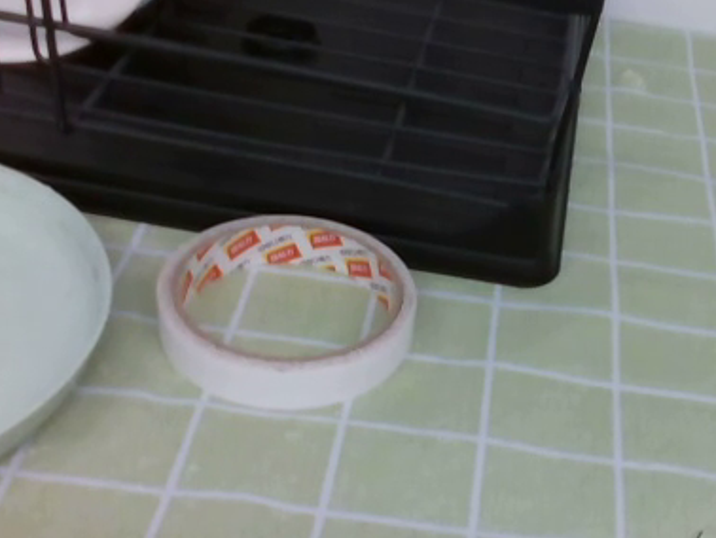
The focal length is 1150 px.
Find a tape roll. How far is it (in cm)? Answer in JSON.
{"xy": [256, 381], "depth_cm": 36.7}
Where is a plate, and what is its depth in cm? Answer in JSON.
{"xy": [8, 300], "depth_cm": 39.0}
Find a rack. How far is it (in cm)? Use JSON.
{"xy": [304, 84], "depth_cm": 49.7}
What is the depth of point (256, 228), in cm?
42.2
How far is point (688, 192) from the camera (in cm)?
51.2
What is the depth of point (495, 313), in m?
0.426
